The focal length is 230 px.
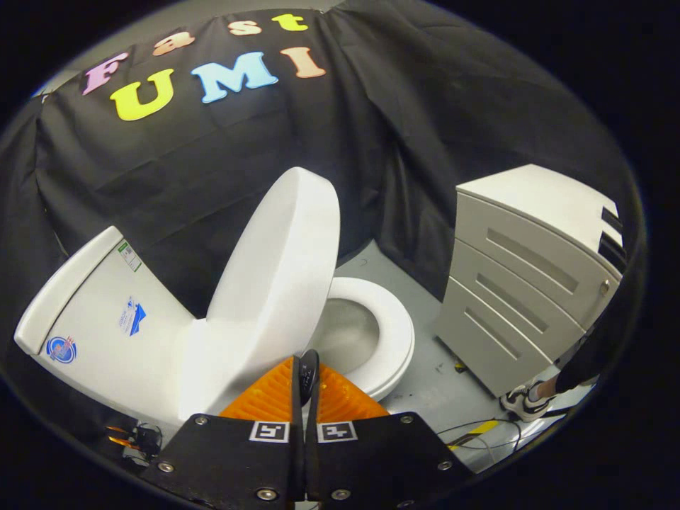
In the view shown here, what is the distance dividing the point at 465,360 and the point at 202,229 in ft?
3.65

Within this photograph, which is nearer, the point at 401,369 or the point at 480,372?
the point at 401,369

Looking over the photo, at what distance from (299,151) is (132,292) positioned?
36.41 inches

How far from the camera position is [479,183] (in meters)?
0.39

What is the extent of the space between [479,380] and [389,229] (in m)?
0.89

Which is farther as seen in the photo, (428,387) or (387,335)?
(428,387)

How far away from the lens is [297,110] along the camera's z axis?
867 millimetres

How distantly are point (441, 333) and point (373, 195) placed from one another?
2.795 feet

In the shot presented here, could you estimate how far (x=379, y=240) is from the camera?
3.947ft

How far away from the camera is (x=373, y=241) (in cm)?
128.1

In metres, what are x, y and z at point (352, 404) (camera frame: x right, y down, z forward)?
(0.008, 0.076, 0.084)

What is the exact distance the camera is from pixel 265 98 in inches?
30.54

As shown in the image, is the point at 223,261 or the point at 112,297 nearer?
the point at 112,297

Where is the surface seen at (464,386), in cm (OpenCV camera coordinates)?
(36.5, 40.5, 47.7)

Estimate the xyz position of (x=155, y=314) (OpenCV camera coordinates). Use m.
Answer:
(-0.332, 0.122, 0.311)

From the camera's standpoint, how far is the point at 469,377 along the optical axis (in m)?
0.49

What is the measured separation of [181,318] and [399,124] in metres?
1.14

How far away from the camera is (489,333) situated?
0.42 meters

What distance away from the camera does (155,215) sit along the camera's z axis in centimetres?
73.8

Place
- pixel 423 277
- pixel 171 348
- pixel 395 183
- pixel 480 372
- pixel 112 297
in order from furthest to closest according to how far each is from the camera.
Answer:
pixel 395 183 > pixel 423 277 > pixel 480 372 > pixel 171 348 > pixel 112 297

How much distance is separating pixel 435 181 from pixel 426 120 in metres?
0.32

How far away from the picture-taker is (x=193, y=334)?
0.38 meters

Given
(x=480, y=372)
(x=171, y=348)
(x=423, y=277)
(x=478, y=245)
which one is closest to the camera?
(x=171, y=348)
